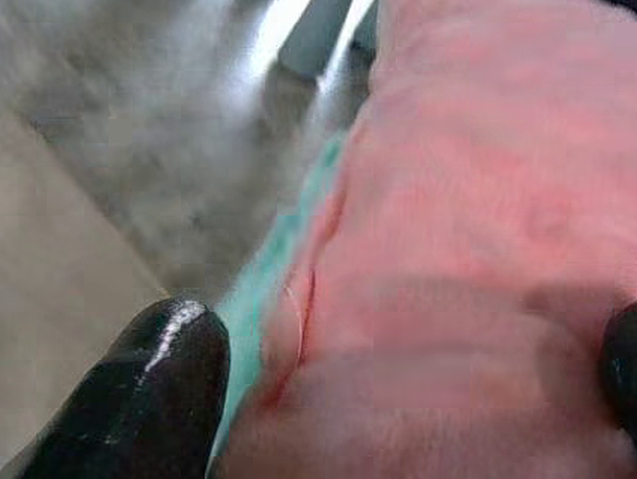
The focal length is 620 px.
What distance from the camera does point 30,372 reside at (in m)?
0.52

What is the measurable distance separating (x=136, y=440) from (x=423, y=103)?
0.10 m

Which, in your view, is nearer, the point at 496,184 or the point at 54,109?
the point at 496,184

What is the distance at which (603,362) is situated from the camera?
0.315 feet

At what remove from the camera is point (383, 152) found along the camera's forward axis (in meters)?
0.13

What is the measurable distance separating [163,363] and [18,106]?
0.70m

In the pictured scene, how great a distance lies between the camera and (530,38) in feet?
0.58

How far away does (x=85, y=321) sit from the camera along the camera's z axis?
1.853 feet

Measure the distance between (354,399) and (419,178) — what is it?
0.176 ft

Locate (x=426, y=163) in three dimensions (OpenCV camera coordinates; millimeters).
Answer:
(22, -15, 126)

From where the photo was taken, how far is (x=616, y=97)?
0.497 ft

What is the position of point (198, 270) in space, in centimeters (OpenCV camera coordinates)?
(-12.3, 3.3, 65.2)

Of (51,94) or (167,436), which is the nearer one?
(167,436)

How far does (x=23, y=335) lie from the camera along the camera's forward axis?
0.53 meters

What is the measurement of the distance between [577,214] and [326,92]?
0.93 meters

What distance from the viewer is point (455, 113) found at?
138 mm

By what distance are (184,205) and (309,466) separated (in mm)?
644

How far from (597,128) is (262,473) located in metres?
0.11

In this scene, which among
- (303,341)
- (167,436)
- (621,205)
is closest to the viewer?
(167,436)

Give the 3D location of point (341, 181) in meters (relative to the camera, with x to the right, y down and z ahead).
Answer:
(0.005, -0.012, 0.130)

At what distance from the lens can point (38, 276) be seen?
1.883ft

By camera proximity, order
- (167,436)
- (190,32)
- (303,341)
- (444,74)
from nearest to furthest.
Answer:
(167,436) → (303,341) → (444,74) → (190,32)

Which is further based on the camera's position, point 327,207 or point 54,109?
point 54,109
